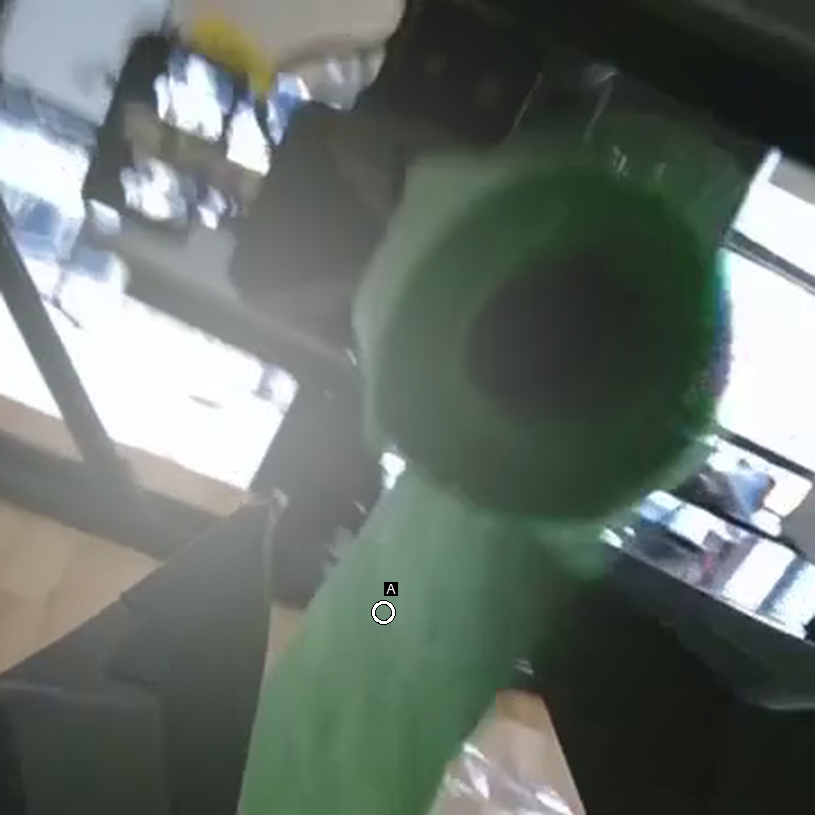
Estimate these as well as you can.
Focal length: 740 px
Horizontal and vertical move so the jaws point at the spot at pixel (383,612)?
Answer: Left by 3 millimeters and down by 2 millimeters.
